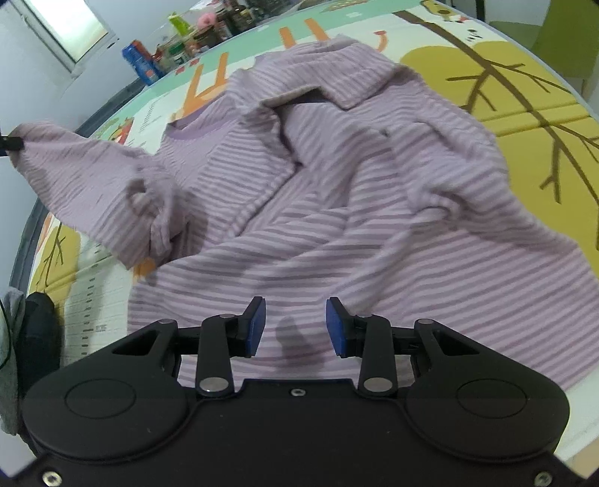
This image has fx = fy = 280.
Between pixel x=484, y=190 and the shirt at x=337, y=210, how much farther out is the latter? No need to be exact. I'd say 7 centimeters.
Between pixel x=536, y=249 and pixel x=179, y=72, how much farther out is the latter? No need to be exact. I'd say 47 centimeters.
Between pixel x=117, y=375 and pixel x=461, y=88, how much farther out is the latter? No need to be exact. I'd say 20 centimeters.
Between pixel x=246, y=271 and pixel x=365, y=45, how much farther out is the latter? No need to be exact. I'd say 7 centimeters.
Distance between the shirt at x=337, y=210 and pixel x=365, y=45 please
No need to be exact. Looks like 23 centimeters.
